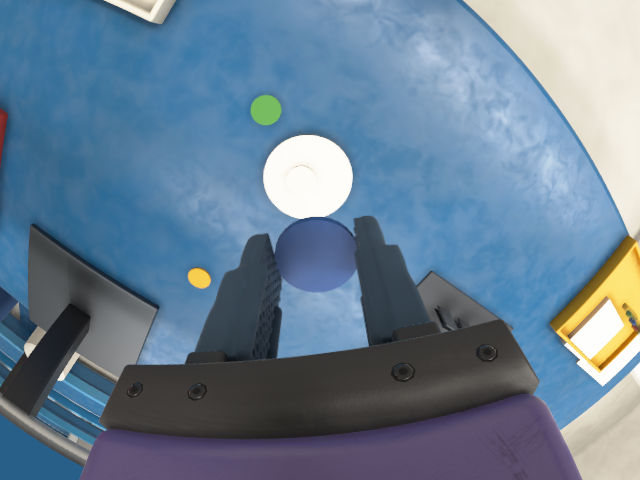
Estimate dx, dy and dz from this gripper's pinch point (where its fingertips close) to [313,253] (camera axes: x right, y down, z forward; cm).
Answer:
(-0.1, 0.1, -0.4)

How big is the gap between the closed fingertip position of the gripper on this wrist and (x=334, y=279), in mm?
17

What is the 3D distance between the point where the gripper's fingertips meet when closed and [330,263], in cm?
0.9

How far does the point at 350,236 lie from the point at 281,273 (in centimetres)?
3.8

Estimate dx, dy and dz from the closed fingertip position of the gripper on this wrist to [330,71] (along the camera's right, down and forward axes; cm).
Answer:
(1.5, -21.7, 21.3)

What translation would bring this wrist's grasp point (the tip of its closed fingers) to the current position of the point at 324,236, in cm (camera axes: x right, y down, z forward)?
(0.4, -0.7, -0.8)

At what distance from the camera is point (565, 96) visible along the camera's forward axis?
1107 mm

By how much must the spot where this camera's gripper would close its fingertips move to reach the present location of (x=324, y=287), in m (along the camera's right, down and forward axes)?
(0.004, 0.018, 0.006)

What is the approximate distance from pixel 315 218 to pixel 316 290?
0.039 metres

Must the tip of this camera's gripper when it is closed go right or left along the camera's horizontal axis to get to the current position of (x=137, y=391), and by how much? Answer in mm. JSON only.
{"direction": "left", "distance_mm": 41}

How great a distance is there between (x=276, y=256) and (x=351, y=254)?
0.115 ft

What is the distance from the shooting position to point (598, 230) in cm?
47.8

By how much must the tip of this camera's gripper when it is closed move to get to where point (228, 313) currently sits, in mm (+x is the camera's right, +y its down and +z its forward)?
(-27, 18, -55)

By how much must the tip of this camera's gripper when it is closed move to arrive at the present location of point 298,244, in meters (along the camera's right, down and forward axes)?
(-0.008, -0.003, -0.006)

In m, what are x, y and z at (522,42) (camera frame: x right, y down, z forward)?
(0.873, -0.851, 1.010)

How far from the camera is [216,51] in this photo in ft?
1.144

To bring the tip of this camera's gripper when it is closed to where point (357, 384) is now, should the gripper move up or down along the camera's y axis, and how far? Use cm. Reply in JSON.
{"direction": "down", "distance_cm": 2.2}

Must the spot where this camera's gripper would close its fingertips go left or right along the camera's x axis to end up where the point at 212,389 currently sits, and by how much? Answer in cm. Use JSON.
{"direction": "left", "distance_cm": 2.1}

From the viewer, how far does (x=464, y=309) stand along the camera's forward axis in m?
0.548

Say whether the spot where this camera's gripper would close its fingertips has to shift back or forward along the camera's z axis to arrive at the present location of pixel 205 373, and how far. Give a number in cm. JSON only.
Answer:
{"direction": "back", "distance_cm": 8.8}
